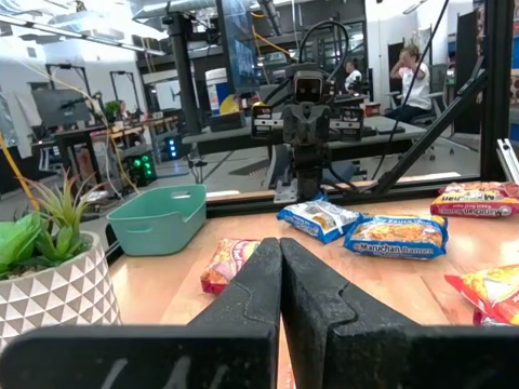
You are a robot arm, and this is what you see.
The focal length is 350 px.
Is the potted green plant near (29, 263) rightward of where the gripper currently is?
no
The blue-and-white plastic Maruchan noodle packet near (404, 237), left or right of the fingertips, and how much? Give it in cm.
Should be 20.0 centimetres right.
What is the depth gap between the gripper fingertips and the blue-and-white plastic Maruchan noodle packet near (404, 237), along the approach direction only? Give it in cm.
I'd say 33.5 centimetres.
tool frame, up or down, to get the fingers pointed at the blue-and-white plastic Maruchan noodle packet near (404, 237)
It's down in the gripper's frame.
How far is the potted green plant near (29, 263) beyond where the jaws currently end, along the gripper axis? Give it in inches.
Close to 7.5 inches.
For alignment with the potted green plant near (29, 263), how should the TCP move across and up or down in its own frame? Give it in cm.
Move the gripper 22.0 centimetres left and 11.5 centimetres down.
